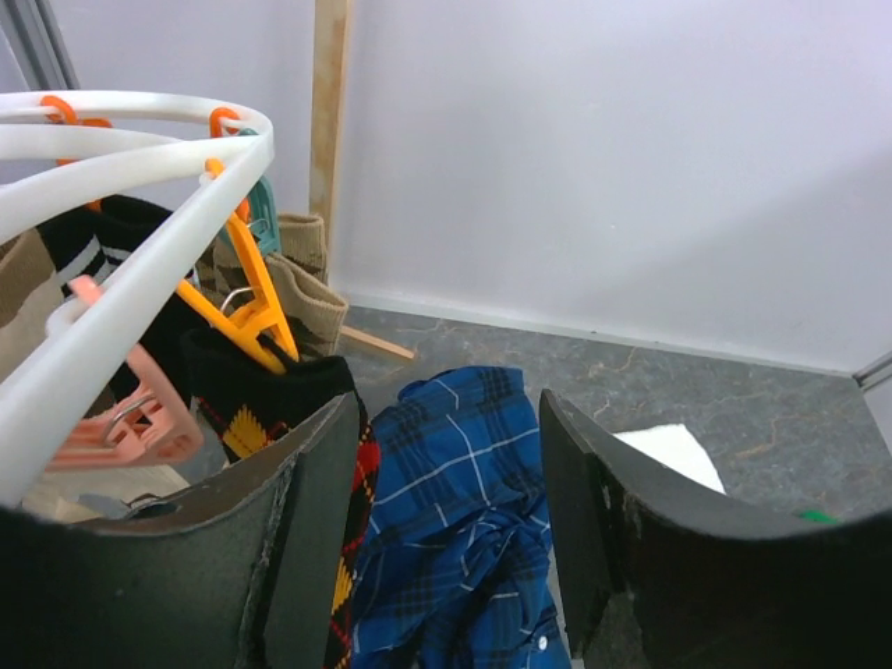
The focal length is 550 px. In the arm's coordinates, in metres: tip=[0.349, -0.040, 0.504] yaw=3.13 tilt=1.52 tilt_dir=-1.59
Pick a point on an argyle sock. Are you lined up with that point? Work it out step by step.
Argyle sock: at (252, 404)
Spot straight below the gripper: (337, 646)
Offset right in the image ≈ -0.059 m
Offset up in the image ≈ 0.023 m
Image right, in the arm's axes = (cos(yaw), sin(yaw)) = (cos(3.13), sin(3.13)) = (-1.000, 0.012)
Image up, in the arm's axes = (-sin(yaw), cos(yaw)) = (-0.012, -1.000)
Move = offset right × image right + offset up × image up = -0.059 × (-1.000, 0.012) + 0.023 × (-0.012, -1.000) = (0.059, -0.024) m
New position = tip + move = (0.349, -0.040) + (0.059, -0.024) = (0.408, -0.064) m
Distance to move = √(0.059² + (-0.024)²) = 0.064 m
Lined up (within 0.02 m)? 0.064 ≥ 0.02, so no
